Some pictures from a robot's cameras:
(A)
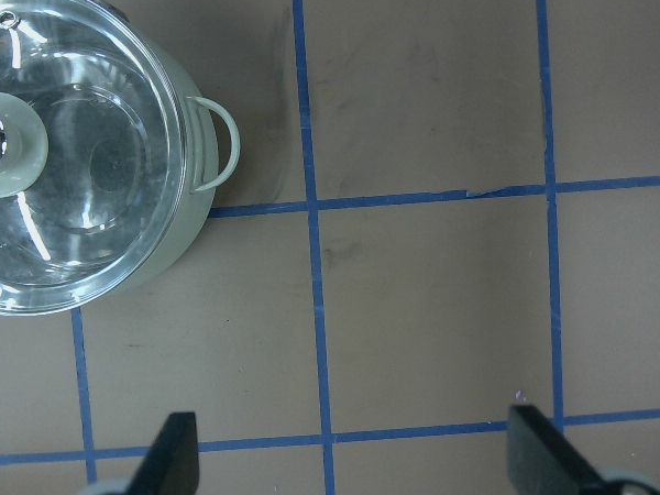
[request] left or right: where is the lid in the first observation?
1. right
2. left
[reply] 2
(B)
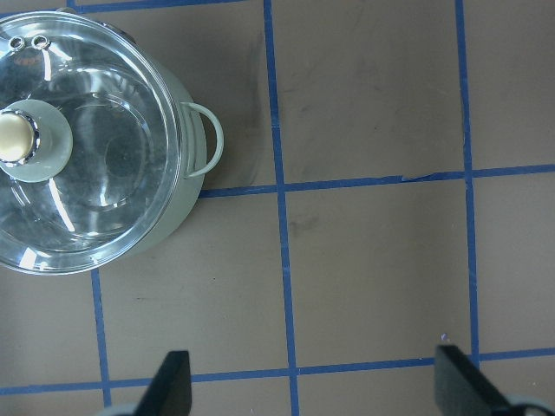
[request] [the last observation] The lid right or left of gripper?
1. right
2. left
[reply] 2
